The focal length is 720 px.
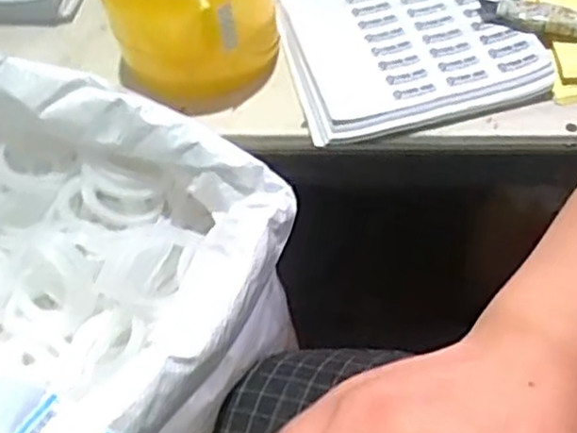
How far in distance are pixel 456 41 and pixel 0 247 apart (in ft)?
1.363

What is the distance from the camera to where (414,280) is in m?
1.135

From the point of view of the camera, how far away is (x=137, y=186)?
594mm

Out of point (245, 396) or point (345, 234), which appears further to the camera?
point (345, 234)

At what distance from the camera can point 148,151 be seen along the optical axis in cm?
56.9

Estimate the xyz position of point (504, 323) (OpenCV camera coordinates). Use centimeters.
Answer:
(8.5, 4.2, 27.4)

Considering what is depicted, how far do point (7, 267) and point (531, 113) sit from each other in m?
0.442

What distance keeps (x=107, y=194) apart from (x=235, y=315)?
0.554 feet

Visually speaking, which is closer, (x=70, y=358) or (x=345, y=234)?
(x=70, y=358)

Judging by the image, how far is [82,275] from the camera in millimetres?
570

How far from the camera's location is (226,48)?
62.9 cm

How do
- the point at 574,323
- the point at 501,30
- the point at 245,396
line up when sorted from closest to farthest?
the point at 574,323 < the point at 245,396 < the point at 501,30

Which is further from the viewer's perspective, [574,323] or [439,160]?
[439,160]

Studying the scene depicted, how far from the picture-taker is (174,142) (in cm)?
55.0

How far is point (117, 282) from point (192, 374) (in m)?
0.124

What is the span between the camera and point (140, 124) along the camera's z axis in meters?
0.558

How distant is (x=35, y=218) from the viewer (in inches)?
23.82

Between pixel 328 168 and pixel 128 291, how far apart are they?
205mm

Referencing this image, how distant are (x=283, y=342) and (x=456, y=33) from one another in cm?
31.6

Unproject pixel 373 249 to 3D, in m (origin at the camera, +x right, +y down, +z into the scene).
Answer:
(0.135, 0.052, 1.116)

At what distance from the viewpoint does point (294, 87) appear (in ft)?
2.102

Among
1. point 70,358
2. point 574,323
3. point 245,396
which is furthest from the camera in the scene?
point 70,358

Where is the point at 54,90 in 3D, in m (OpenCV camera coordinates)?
(-0.168, -0.093, 0.564)
